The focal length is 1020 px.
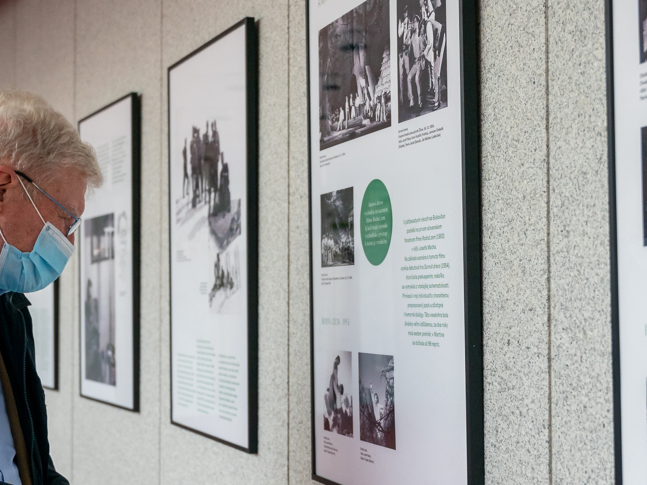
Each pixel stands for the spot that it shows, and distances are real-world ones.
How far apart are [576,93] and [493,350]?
1.48 ft

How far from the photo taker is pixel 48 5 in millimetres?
4621

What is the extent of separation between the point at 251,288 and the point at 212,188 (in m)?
0.39

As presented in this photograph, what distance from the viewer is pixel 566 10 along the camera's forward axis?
59.5 inches

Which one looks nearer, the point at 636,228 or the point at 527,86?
the point at 636,228

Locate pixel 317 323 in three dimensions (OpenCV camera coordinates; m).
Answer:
(-0.01, 0.18, 2.25)

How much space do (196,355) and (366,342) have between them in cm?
105

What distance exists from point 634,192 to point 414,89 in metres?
0.64

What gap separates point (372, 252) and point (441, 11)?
0.49 meters

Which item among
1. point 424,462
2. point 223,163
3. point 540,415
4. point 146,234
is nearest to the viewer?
point 540,415

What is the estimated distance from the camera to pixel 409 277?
6.19 feet

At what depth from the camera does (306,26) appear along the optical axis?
2.36 m

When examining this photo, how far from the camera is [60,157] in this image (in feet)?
6.96

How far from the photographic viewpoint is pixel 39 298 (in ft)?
15.3

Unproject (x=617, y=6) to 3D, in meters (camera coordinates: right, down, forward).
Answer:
(0.39, -0.32, 1.37)

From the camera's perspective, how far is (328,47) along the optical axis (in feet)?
7.31

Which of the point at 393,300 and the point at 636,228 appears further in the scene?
the point at 393,300

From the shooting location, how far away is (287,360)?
246 centimetres

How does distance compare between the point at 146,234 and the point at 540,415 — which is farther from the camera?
the point at 146,234

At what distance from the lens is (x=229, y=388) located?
273 centimetres

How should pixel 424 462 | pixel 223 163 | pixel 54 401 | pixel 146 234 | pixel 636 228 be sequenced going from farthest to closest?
pixel 54 401
pixel 146 234
pixel 223 163
pixel 424 462
pixel 636 228

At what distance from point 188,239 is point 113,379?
3.02 ft

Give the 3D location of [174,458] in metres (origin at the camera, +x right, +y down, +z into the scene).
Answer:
(-0.47, 0.68, 3.18)
